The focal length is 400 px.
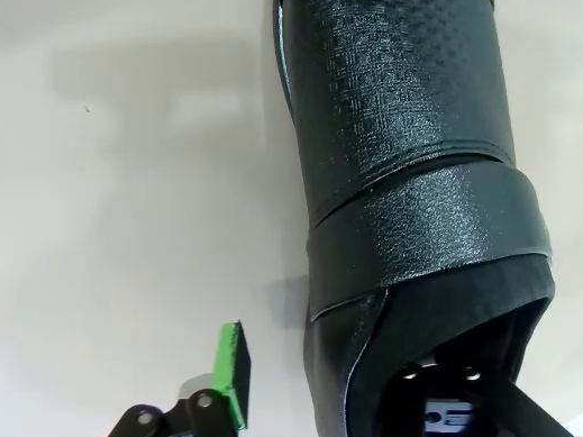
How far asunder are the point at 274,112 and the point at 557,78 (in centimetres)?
15.3

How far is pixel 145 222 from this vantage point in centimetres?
15.4

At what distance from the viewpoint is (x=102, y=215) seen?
0.15 m

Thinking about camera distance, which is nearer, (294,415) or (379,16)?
(379,16)

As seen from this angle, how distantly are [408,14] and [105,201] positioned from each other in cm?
12.6

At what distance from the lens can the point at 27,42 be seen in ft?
0.39

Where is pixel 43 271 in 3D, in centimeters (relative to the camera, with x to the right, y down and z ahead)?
(-10.6, 2.2, 15.0)

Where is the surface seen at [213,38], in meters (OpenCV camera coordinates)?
(-0.028, -0.065, 0.136)

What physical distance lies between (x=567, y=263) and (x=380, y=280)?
0.21 meters

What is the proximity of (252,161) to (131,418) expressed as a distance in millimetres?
102

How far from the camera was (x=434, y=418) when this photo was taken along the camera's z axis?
0.09 metres

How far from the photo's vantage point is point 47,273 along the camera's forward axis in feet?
0.50

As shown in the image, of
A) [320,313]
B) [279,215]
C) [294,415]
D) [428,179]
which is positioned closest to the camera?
[428,179]

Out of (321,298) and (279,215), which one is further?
(279,215)

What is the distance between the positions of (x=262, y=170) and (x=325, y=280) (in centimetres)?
6.5

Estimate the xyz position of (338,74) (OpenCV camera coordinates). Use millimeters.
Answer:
(13, -38, 104)

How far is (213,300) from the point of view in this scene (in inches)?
6.83

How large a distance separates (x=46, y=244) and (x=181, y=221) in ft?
0.19

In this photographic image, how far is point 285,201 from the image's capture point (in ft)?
0.54

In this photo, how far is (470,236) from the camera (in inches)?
3.37

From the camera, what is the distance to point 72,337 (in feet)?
0.54

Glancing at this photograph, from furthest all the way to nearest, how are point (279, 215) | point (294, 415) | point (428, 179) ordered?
point (294, 415)
point (279, 215)
point (428, 179)

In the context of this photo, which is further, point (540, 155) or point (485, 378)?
point (540, 155)
